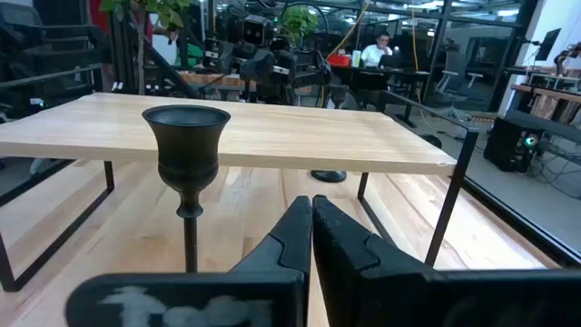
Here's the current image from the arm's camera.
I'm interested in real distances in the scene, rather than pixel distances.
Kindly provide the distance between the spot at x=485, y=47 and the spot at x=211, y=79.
4.17m
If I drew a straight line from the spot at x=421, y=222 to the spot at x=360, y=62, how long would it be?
3.84m
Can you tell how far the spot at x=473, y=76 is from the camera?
4.24m
